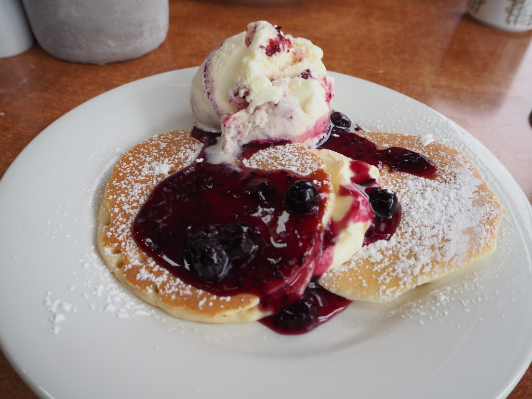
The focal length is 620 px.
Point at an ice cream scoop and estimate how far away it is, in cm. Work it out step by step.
Pixel: (263, 89)
Edges: (190, 91), (332, 89)
Apparent span = √((332 - 190)² + (91 - 89)²) = 142 px
Real span ≈ 7.9 cm
Distance from the camera = focal length × real span / apparent span = 620 × 7.9 / 142 = 34.5 cm
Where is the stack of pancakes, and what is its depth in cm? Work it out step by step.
Pixel: (369, 274)
Edges: (97, 233), (500, 220)
Apparent span = √((500 - 97)² + (233 - 220)²) = 403 px
Real span ≈ 19.4 cm
Distance from the camera = focal length × real span / apparent span = 620 × 19.4 / 403 = 29.8 cm
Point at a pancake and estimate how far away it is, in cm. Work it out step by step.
Pixel: (134, 196)
Edges: (125, 285), (286, 145)
Apparent span = √((286 - 125)² + (285 - 145)²) = 213 px
Real span ≈ 10.5 cm
Distance from the camera = focal length × real span / apparent span = 620 × 10.5 / 213 = 30.6 cm
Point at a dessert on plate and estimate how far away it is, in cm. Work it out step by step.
Pixel: (286, 200)
Edges: (104, 194), (500, 206)
Apparent span = √((500 - 104)² + (206 - 194)²) = 396 px
Real span ≈ 19.3 cm
Distance from the camera = focal length × real span / apparent span = 620 × 19.3 / 396 = 30.2 cm
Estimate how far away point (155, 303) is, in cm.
27.7
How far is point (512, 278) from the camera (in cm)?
28.2
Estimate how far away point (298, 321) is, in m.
0.275
